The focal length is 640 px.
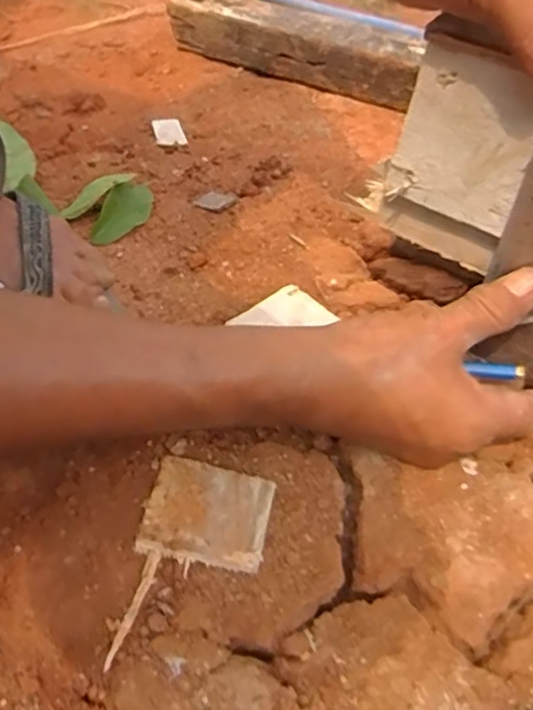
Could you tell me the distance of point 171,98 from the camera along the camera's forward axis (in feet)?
2.07

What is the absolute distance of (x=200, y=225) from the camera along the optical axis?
0.48 meters

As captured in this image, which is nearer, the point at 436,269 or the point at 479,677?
the point at 479,677

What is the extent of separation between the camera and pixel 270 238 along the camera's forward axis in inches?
18.40

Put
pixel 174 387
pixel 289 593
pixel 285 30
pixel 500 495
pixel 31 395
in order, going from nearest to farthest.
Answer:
pixel 31 395
pixel 174 387
pixel 289 593
pixel 500 495
pixel 285 30

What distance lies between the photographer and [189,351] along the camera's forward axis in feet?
0.89

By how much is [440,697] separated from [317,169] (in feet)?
1.31

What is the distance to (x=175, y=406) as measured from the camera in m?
0.27

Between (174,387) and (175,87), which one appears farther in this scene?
(175,87)

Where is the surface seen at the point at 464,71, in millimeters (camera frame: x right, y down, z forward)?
(88, -127, 280)

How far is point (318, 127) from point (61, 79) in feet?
0.94

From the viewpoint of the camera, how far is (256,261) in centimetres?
45.1

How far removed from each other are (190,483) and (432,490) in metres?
0.12

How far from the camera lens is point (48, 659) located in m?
0.26

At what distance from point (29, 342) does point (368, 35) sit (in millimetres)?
509

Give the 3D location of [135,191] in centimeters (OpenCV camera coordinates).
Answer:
(-10.6, -13.3, 50.3)

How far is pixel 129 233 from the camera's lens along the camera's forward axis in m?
0.46

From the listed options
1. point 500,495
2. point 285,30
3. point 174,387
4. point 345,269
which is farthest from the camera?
point 285,30

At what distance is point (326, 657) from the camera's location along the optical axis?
28.2 cm

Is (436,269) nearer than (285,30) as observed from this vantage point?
Yes

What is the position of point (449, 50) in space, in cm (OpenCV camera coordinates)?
(8.1, -13.6, 27.9)

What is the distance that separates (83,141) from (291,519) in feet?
1.32

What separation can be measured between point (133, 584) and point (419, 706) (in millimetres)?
127
